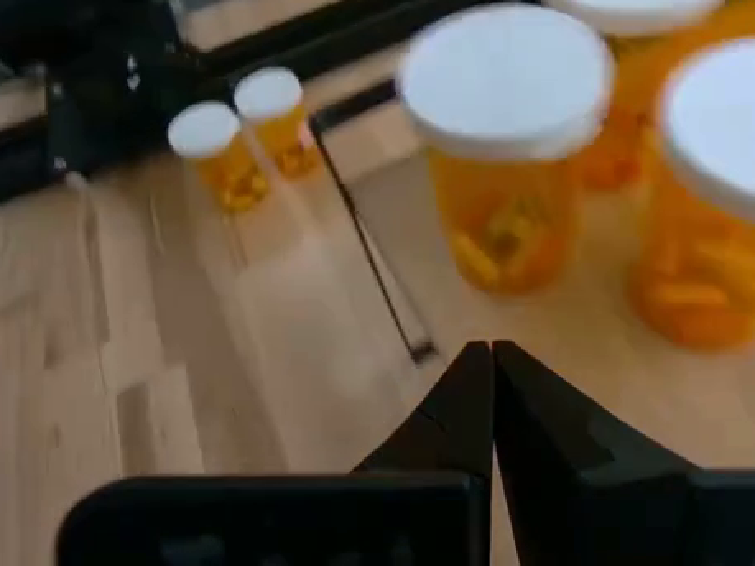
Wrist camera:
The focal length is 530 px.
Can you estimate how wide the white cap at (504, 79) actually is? Around 0.045 metres across.
